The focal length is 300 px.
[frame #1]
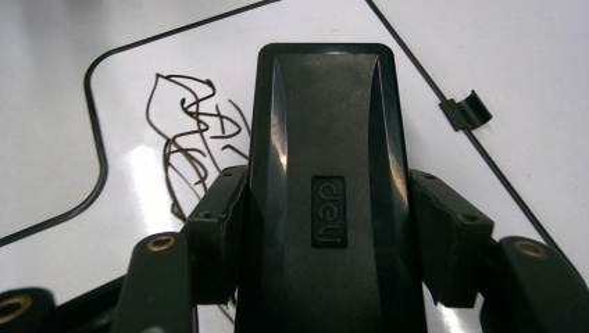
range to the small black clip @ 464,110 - 14.7 centimeters
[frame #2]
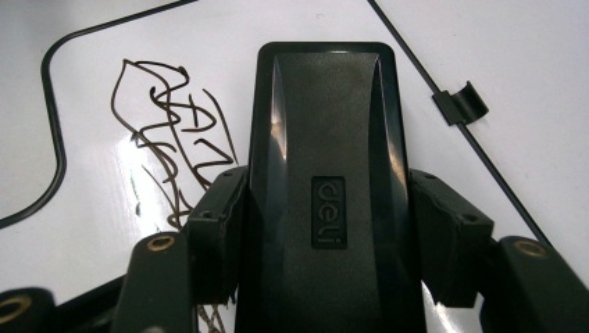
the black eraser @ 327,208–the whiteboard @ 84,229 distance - 9.6 centimeters
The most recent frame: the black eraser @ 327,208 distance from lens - 7.6 centimeters
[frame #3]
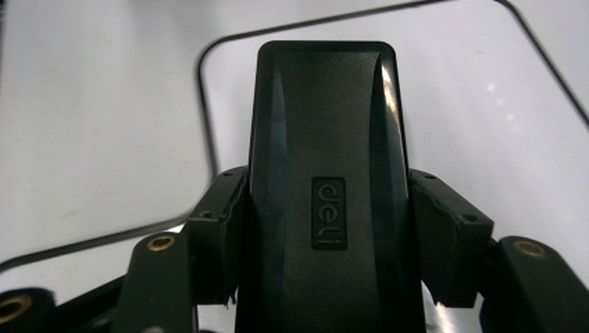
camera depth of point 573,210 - 11.8 centimeters
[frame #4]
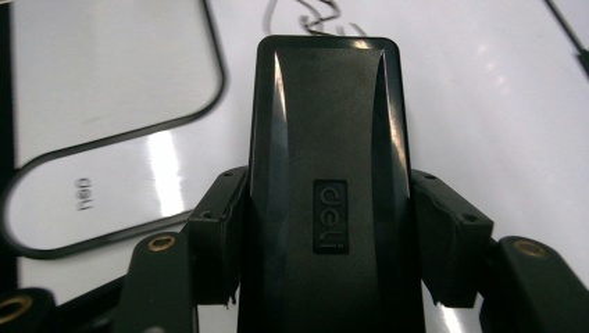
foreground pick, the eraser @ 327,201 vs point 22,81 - The eraser @ 327,201
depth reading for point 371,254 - 7.2 centimeters
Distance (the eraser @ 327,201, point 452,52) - 10.8 centimeters
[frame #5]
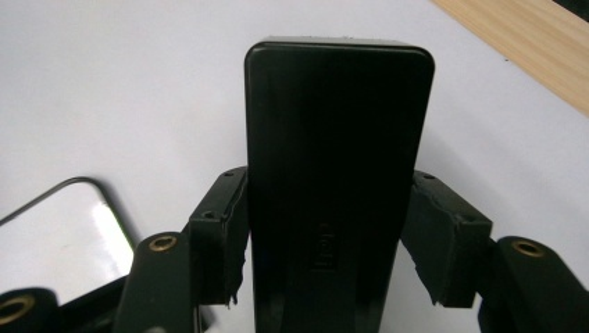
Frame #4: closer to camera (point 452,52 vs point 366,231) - Point 366,231
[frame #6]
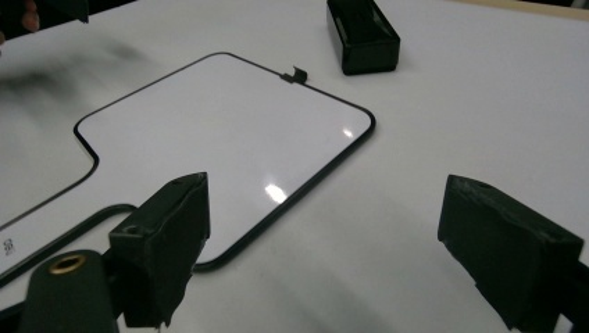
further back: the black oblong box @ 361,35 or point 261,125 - The black oblong box @ 361,35
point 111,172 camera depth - 20.8 centimeters
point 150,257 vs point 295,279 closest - Point 150,257
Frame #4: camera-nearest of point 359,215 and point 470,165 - Point 359,215
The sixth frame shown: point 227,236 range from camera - 16.2 centimeters
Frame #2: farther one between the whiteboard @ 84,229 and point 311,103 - The whiteboard @ 84,229
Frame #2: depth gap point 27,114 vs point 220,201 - 6.4 centimeters
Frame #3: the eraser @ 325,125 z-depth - 8.4 centimeters
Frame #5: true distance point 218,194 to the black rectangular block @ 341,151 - 3.3 centimeters
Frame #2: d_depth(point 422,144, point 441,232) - 6.2 centimeters
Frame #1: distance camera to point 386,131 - 8.4 centimeters
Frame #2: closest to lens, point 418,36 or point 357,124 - Point 357,124
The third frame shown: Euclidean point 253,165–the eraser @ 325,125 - 2.3 centimeters
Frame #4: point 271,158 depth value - 8.1 centimeters
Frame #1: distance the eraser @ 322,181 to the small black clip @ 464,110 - 10.7 centimeters
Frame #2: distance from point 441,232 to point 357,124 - 3.5 centimeters
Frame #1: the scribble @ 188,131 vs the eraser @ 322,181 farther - The scribble
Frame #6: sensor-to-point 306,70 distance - 28.4 centimeters
